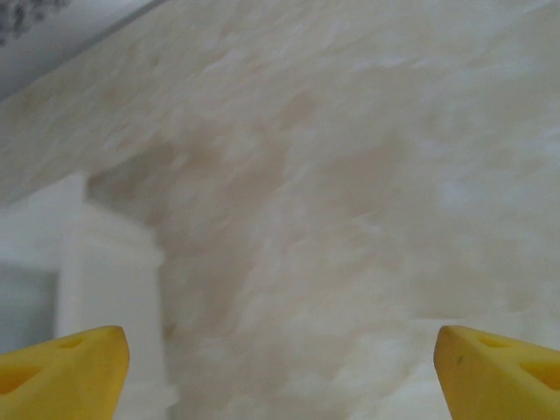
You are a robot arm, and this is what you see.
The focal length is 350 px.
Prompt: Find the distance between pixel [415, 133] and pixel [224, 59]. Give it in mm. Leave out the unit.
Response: 182

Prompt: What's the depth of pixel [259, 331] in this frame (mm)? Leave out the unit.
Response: 207

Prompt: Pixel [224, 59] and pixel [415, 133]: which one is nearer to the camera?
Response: pixel [415, 133]

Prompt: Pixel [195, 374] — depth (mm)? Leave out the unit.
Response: 211

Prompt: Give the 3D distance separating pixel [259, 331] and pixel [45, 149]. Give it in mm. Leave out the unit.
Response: 309

